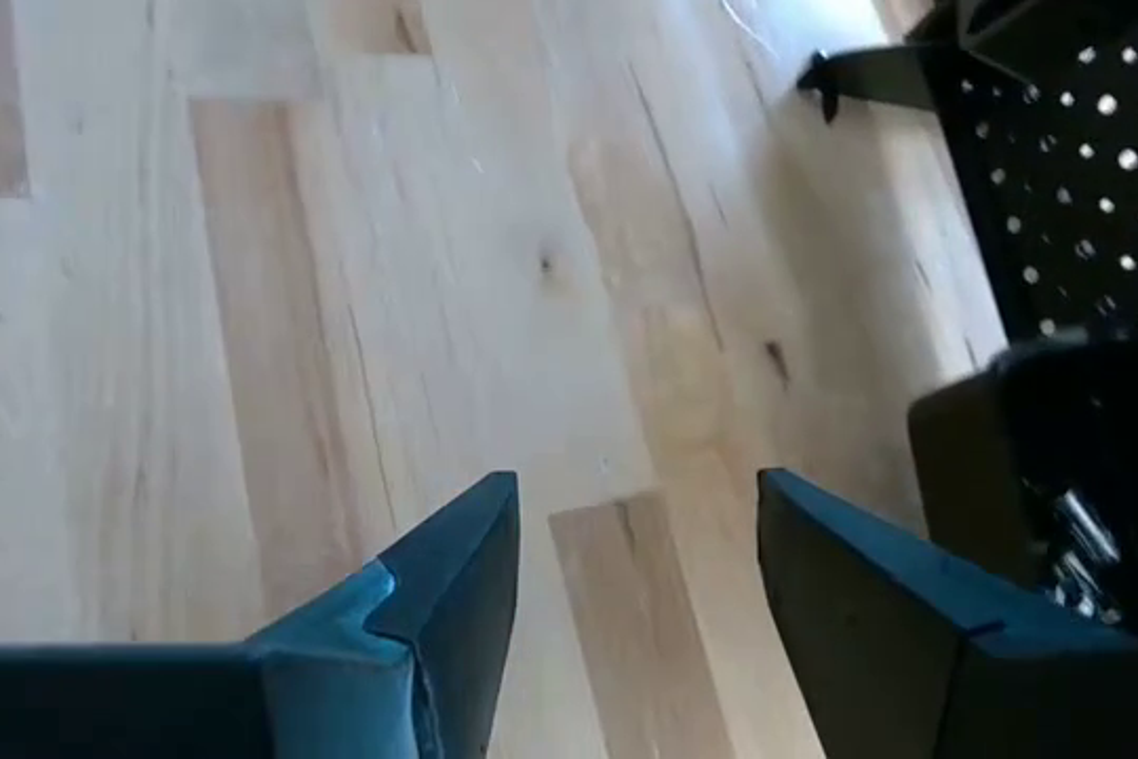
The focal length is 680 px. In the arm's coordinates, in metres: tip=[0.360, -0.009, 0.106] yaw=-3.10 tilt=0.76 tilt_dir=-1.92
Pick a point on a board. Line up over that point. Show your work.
Board: pixel (1126, 157)
Going straight down, the gripper lands at: (484, 556)
Gap right in the image ≈ 0.235 m
Gap up in the image ≈ 0.154 m
Image right, in the arm's axes = (cos(yaw), sin(yaw)) = (cos(-3.10), sin(-3.10)) = (-0.999, -0.042)
Image up, in the arm's axes = (-sin(yaw), cos(yaw)) = (0.042, -0.999)
Move = gap right × image right + gap up × image up = 0.235 × (-0.999, -0.042) + 0.154 × (0.042, -0.999) = (-0.228, -0.164) m
New position = tip + move = (0.360, -0.009) + (-0.228, -0.164) = (0.132, -0.173) m
Distance to move = √((-0.228)² + (-0.164)²) = 0.281 m
Lined up to begin with (within 0.02 m)? 0.281 ≥ 0.02, so no
